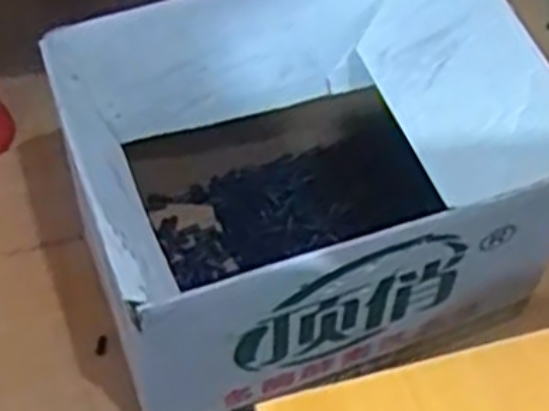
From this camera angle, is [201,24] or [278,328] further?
[201,24]

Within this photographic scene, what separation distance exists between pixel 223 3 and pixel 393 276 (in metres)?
0.29

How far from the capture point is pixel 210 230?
1027mm

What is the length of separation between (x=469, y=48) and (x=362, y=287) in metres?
0.24

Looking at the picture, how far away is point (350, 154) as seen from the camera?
42.32 inches

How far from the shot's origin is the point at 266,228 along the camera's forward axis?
1.02 m

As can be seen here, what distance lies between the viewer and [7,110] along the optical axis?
1169 millimetres

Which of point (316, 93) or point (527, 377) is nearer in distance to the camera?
point (527, 377)

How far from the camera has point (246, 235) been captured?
102.0 centimetres

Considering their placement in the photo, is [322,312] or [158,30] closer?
[322,312]

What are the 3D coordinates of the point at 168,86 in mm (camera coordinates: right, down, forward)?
(-97, -109, 909)

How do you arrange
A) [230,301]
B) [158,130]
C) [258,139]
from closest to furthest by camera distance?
[230,301] → [158,130] → [258,139]

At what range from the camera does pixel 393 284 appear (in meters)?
0.79

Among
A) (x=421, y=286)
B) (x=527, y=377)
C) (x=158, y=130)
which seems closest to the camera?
(x=527, y=377)

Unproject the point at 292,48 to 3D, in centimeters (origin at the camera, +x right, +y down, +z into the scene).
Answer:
(1.7, -14.7, 92.3)

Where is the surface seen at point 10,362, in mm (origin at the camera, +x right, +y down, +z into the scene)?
(-267, 159, 998)

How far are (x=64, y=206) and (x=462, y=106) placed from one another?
462 millimetres

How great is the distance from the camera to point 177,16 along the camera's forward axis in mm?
876

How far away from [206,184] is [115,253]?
37.7 cm

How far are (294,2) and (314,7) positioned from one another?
2.0 centimetres

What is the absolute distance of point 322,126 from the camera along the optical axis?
108.8 cm

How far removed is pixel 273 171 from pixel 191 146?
0.10 metres

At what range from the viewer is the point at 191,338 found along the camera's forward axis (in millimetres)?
735
